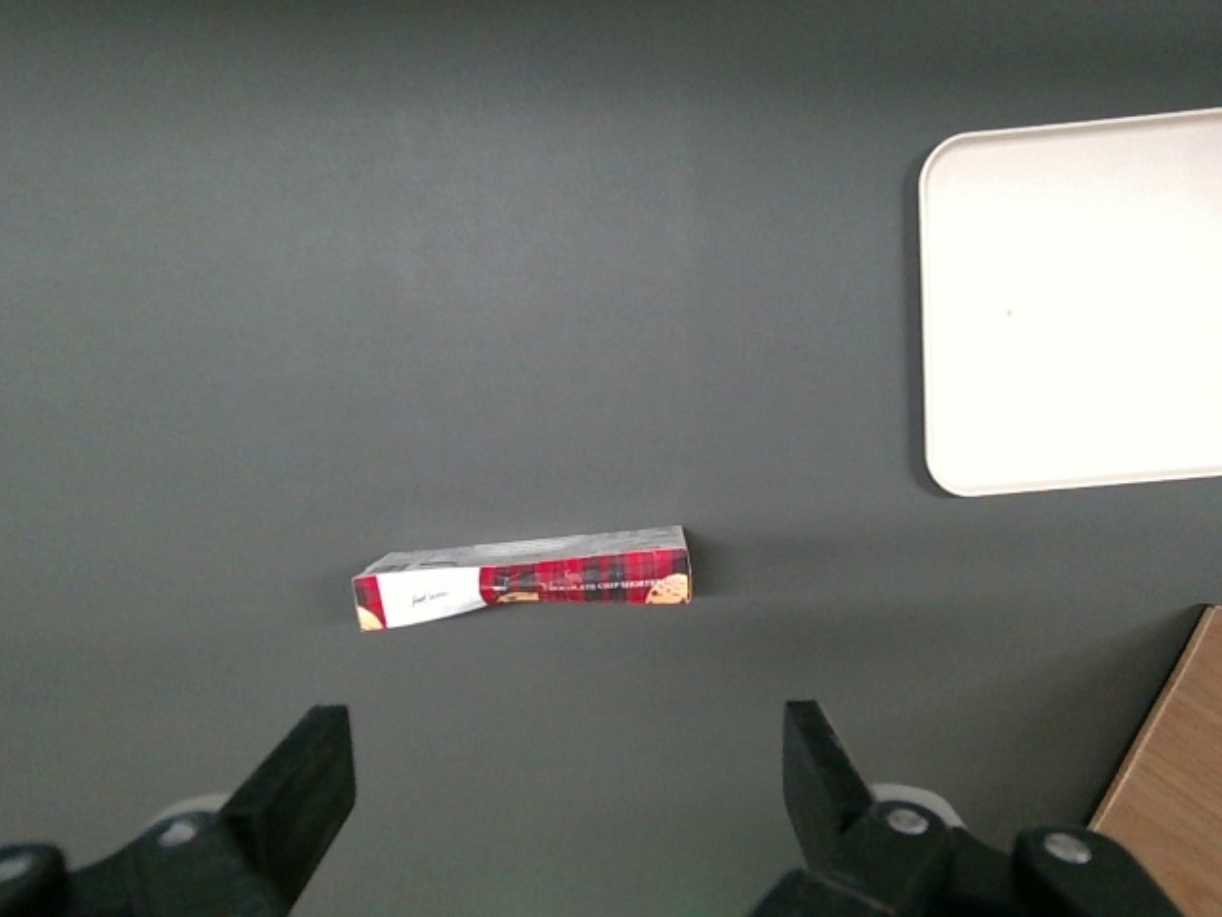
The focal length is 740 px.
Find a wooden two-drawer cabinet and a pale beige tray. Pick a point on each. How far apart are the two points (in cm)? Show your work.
Wooden two-drawer cabinet: at (1175, 784), depth ~ 54.7 cm
Pale beige tray: at (1070, 306), depth ~ 55.4 cm
Offset in the image plane ~ 36.3 cm
Depth offset = 55.4 - 54.7 = 0.7 cm
Distance = sqrt(offset in the image plane**2 + depth offset**2) = sqrt(36.3**2 + 0.7**2) = 36.3 cm
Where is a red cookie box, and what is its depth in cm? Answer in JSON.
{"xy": [522, 579], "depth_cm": 50.3}
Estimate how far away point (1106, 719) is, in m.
0.60
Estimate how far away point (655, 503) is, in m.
0.58
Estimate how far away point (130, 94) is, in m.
0.55
